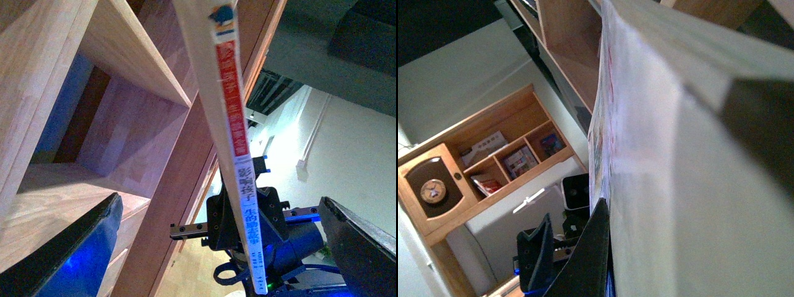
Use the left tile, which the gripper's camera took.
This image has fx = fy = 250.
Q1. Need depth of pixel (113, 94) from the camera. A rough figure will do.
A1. 82 centimeters

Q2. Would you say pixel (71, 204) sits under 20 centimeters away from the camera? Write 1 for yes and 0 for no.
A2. 0

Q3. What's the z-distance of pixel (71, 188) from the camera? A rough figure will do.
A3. 60 centimeters

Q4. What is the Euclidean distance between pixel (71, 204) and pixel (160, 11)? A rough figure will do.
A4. 65 centimeters

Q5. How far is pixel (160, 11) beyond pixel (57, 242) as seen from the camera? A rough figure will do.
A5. 72 centimeters

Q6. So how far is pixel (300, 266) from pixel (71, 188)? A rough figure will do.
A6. 54 centimeters

